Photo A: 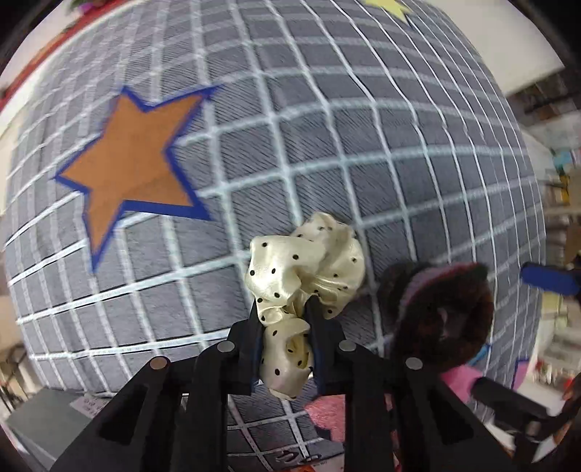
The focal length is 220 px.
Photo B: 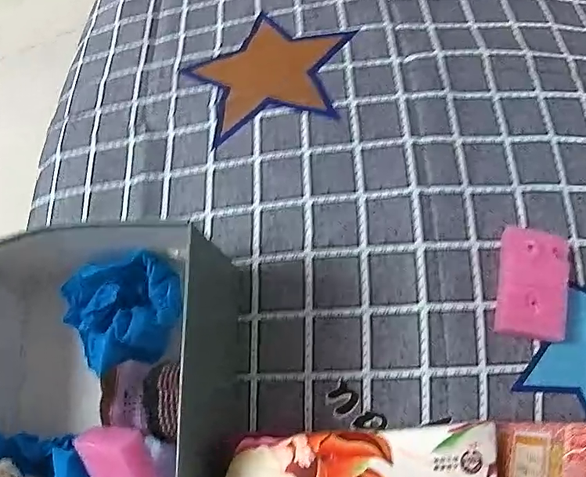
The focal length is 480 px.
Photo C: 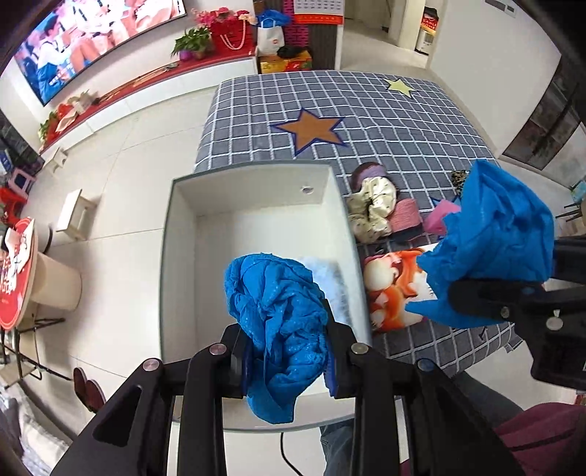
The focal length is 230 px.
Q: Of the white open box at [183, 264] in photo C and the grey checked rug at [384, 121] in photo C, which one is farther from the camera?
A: Looks like the grey checked rug.
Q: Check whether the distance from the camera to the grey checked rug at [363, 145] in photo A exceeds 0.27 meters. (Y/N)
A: N
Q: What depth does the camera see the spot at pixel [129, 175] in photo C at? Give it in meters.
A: Roughly 1.128 meters.
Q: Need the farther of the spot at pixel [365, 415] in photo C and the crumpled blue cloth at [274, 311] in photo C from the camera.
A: The crumpled blue cloth at [274, 311] in photo C is further.
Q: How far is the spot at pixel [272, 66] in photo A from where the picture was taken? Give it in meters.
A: It's roughly 0.109 meters from the lens.
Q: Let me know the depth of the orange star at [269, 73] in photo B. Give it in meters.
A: Looks like 0.411 meters.
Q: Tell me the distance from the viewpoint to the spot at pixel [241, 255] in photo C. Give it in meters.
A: 0.314 meters, roughly.
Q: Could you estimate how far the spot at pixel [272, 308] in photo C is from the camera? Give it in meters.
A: Maybe 0.087 meters.
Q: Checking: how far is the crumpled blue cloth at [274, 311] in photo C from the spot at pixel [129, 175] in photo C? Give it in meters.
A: Close to 1.540 meters.
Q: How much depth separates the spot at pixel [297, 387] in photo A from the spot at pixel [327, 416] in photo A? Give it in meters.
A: It's 0.032 meters deeper.
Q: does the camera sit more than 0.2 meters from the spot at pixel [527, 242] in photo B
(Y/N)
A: Y
